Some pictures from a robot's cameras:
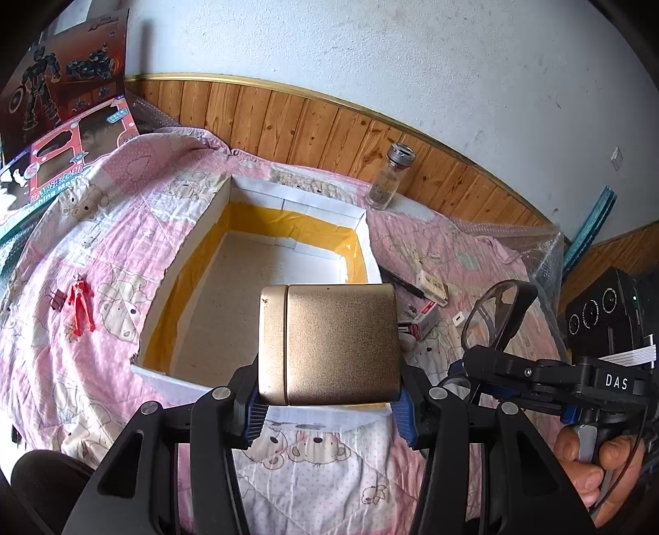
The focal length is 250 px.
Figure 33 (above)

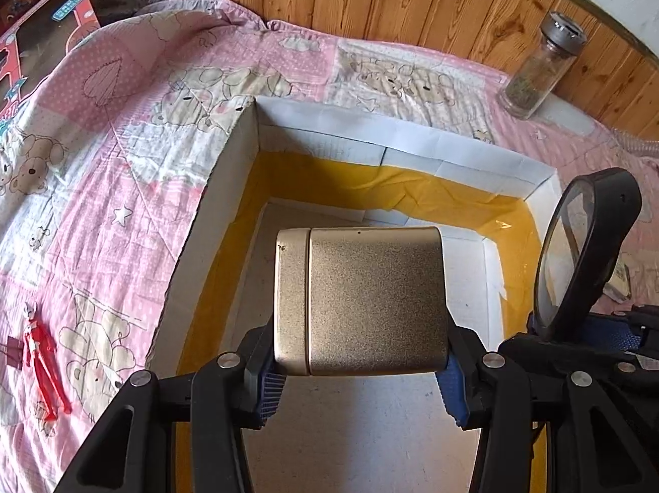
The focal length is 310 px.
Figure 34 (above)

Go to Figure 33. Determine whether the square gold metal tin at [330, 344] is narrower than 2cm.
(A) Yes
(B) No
B
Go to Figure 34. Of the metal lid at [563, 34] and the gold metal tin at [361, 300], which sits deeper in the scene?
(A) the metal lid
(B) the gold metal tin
A
